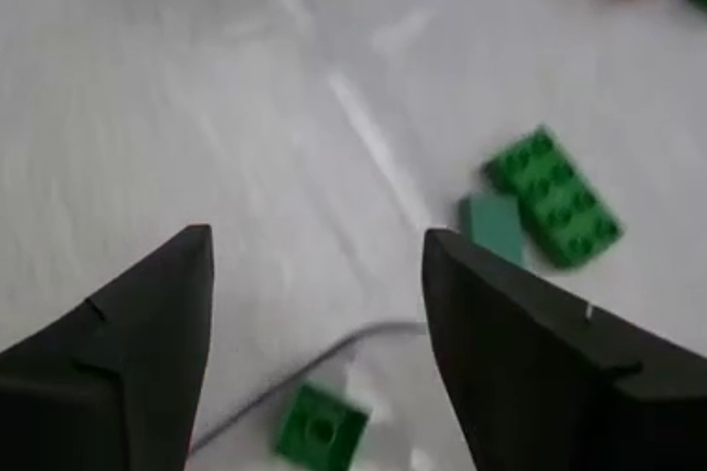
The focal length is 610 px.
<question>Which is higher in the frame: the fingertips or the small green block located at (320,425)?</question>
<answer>The fingertips are higher in the frame.</answer>
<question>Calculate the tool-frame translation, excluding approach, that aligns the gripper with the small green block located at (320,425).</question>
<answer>The sideways and vertical offset from the gripper's axis to the small green block located at (320,425) is 12 millimeters to the right and 139 millimeters down.</answer>
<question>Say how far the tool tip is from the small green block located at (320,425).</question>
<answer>The small green block located at (320,425) is 171 millimeters away.</answer>
